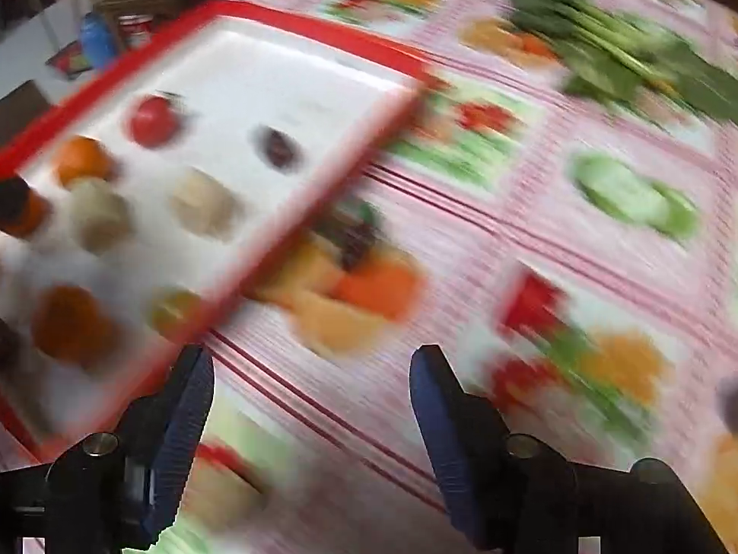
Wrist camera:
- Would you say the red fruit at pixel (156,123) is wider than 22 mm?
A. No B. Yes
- B
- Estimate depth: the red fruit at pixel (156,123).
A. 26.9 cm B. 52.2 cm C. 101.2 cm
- A
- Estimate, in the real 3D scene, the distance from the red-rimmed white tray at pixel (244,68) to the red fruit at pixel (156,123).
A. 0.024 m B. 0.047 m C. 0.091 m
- C
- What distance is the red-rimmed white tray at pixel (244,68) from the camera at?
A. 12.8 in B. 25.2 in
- A
